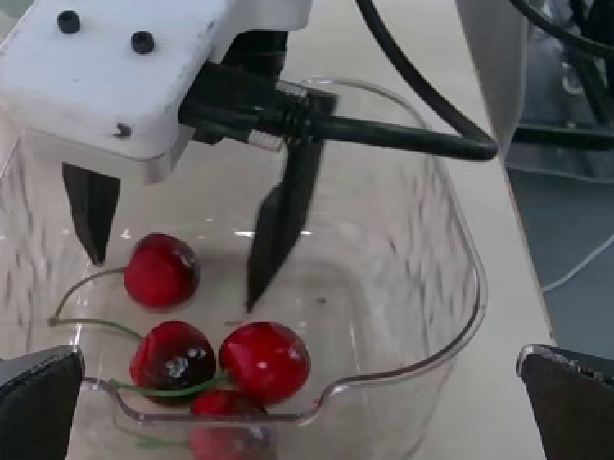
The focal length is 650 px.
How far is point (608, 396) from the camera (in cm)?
7.8
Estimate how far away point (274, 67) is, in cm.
22.6
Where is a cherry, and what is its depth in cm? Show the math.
Position in the image: (266, 360)
Opposite edges: (236, 330), (296, 390)
Apparent size = sqrt((296 - 236)**2 + (390 - 330)**2) = 85 px
Real size ~ 3.0 cm
Distance = focal length * real size / apparent size = 650 * 3.0 / 85 = 22.9 cm
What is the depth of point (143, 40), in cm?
15.1
